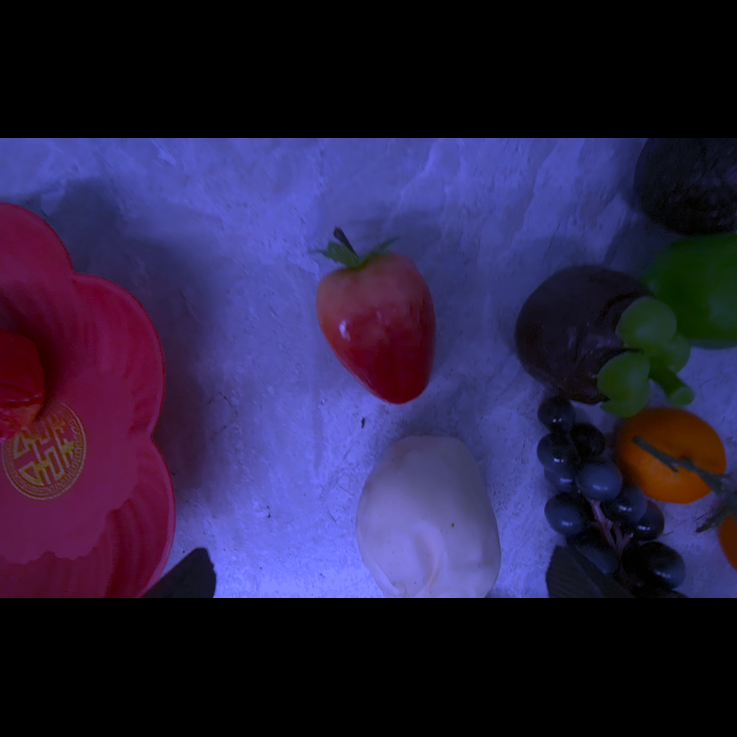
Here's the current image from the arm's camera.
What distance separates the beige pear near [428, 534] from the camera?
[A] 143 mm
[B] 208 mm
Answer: [A]
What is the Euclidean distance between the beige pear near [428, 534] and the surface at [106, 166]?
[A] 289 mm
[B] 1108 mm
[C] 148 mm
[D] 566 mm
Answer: [A]
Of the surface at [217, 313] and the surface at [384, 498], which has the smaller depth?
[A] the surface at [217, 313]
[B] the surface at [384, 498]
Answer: [B]
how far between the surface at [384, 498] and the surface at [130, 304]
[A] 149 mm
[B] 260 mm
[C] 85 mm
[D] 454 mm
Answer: [A]
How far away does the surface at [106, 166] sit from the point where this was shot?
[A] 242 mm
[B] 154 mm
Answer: [A]
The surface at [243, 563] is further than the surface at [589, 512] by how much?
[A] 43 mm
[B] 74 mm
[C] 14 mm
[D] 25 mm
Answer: [A]
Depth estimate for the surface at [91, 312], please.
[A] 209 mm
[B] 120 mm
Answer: [A]
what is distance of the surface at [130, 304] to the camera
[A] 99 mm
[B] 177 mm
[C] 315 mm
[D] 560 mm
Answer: [B]
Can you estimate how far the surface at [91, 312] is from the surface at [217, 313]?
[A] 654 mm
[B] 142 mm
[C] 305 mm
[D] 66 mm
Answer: [D]
